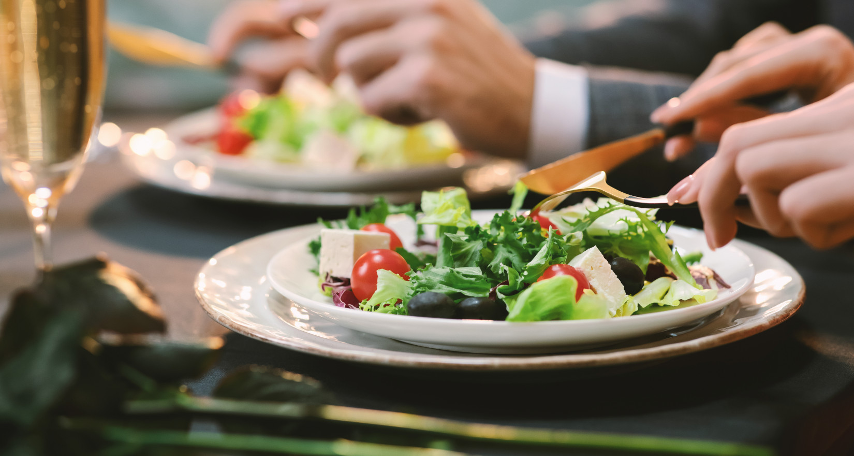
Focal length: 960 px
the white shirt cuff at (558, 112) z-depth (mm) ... 682
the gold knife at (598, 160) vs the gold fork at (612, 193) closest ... gold fork
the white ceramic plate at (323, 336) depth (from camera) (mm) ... 407
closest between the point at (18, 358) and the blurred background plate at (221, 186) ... point at (18, 358)
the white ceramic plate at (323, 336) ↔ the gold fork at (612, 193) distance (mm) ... 143
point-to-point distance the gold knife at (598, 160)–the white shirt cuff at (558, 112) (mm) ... 185
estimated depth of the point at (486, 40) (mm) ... 709
